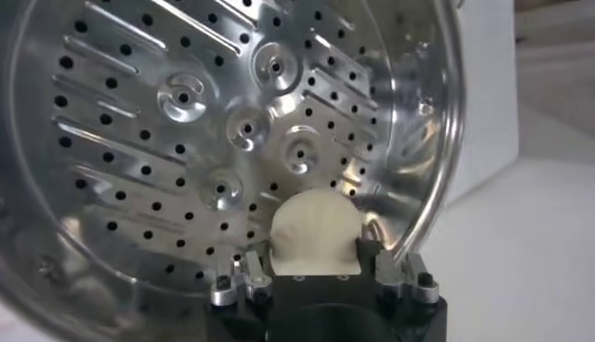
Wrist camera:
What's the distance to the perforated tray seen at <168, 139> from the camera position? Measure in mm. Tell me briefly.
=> Somewhere near 216 millimeters.
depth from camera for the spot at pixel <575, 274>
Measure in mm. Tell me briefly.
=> Close to 400 millimeters.
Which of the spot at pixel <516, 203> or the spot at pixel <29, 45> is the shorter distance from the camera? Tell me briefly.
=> The spot at pixel <29, 45> is the nearer one.
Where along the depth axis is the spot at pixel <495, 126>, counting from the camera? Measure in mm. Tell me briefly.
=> 588 millimeters.
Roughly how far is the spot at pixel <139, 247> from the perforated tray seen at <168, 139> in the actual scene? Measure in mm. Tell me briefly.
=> Close to 82 millimeters.
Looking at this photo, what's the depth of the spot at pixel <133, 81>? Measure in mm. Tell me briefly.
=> Roughly 198 millimeters.
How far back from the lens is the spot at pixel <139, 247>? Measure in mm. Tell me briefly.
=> 222 millimeters or so.
